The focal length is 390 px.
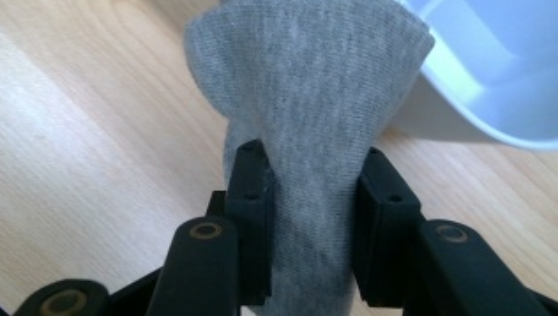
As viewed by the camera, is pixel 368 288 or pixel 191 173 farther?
pixel 191 173

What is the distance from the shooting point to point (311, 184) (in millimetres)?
87

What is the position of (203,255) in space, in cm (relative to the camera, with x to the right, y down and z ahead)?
(-1.3, 1.6, 6.5)

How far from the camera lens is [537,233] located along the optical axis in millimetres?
205

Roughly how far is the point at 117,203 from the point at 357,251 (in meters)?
0.132

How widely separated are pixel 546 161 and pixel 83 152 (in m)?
0.234

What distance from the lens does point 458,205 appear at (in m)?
0.199

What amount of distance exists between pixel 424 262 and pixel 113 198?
15.2 cm

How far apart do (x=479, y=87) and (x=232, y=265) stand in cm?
18.2

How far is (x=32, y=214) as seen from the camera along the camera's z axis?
17.6cm

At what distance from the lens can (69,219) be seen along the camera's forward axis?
7.00 inches

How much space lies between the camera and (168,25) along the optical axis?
0.588 ft

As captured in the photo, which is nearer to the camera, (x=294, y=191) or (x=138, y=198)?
(x=294, y=191)

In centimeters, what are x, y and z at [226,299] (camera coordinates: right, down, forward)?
(-0.7, 2.0, 5.5)

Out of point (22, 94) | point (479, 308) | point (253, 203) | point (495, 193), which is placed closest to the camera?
point (479, 308)

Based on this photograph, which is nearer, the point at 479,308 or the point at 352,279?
the point at 479,308

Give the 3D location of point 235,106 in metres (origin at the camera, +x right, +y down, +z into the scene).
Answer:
(-0.011, -0.013, 0.101)

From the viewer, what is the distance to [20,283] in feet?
0.580

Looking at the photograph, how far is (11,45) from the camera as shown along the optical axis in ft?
0.563

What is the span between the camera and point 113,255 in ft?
0.594

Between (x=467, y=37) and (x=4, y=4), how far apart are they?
0.221 metres

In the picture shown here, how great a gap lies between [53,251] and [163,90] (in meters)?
0.091

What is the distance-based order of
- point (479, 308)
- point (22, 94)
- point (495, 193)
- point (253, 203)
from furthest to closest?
point (495, 193), point (22, 94), point (253, 203), point (479, 308)
